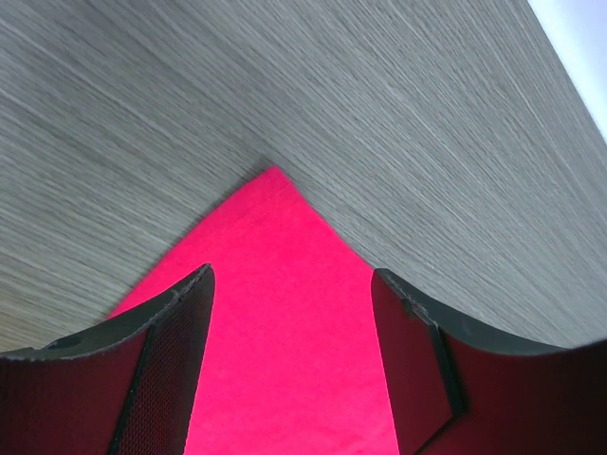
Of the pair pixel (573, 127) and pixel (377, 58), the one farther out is pixel (573, 127).
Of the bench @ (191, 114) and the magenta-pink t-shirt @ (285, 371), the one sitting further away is the magenta-pink t-shirt.
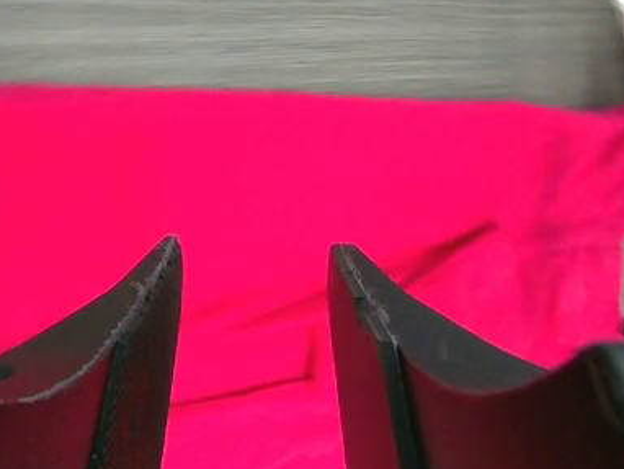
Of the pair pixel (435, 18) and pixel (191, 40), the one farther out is pixel (435, 18).
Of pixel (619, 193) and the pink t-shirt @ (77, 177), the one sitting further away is pixel (619, 193).
